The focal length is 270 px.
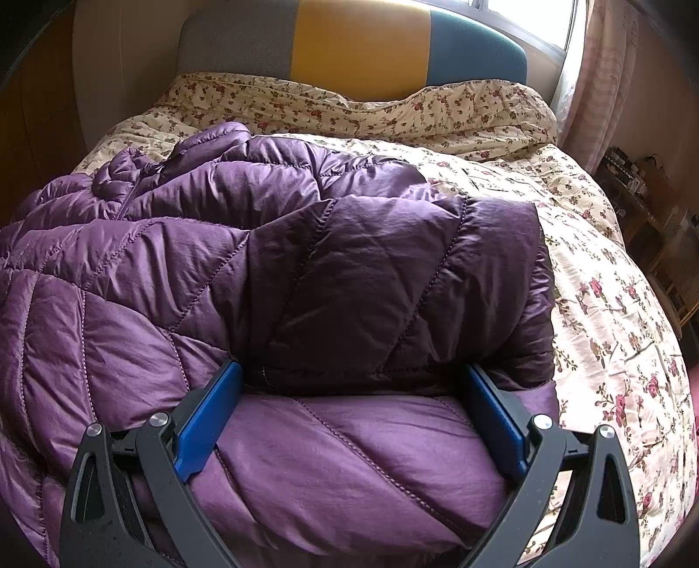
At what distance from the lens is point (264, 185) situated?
0.143 m

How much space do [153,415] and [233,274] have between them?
64mm

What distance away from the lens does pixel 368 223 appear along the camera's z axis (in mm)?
97

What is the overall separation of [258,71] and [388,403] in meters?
0.813

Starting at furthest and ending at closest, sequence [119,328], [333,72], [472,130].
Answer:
[472,130] → [333,72] → [119,328]

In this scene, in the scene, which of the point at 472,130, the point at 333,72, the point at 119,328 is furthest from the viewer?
the point at 472,130

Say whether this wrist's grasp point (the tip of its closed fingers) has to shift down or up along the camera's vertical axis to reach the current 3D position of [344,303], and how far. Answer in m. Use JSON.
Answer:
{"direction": "up", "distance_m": 0.033}

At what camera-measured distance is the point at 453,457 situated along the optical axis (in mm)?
67

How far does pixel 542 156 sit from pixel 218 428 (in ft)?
2.871

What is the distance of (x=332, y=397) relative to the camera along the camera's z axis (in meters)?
0.093

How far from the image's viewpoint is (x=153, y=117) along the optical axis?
433 millimetres

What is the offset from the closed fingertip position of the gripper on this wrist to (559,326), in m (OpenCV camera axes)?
(0.136, -0.016, 0.005)

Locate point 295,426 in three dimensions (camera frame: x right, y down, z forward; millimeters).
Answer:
(-17, 44, 80)

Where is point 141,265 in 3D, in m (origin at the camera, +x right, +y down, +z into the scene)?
(-0.095, -0.013, 0.097)

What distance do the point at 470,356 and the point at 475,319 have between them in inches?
0.57

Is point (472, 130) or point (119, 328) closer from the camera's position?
point (119, 328)

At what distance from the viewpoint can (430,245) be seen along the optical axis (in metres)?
0.093

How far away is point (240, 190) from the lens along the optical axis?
0.141 metres

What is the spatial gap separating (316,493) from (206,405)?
0.138ft

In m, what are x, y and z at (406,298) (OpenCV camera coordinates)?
(0.020, 0.001, 0.091)

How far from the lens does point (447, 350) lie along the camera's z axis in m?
0.090

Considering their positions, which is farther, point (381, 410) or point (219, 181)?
point (219, 181)

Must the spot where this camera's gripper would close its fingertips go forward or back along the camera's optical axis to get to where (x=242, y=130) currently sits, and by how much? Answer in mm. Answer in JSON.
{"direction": "forward", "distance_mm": 57}

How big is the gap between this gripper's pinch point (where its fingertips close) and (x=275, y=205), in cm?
9.4

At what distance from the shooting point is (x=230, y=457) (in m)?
0.066

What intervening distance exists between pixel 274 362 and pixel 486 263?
0.284 feet

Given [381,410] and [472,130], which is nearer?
[381,410]
